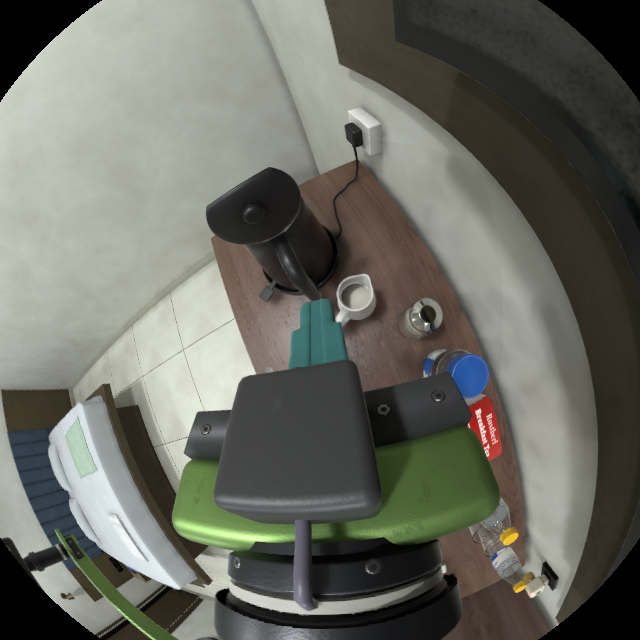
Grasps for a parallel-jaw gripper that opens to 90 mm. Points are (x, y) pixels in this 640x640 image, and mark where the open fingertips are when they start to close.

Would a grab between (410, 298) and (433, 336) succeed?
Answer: Yes

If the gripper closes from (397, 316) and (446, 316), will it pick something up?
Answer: Yes

